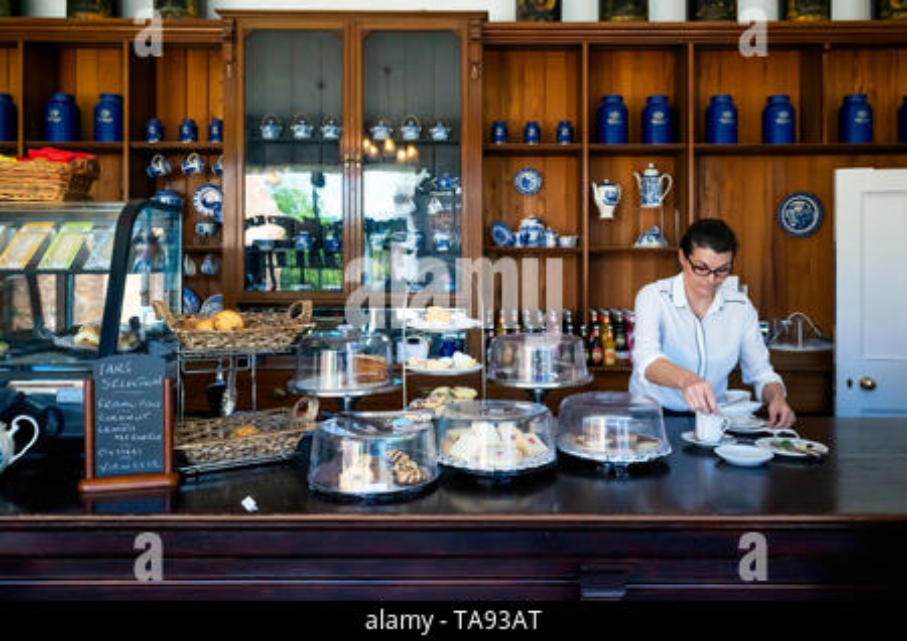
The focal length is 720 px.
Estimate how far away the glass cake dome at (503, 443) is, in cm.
157.7
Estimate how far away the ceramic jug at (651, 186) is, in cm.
388.3
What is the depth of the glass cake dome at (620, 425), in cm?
165.6
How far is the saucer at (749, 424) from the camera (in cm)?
200.7
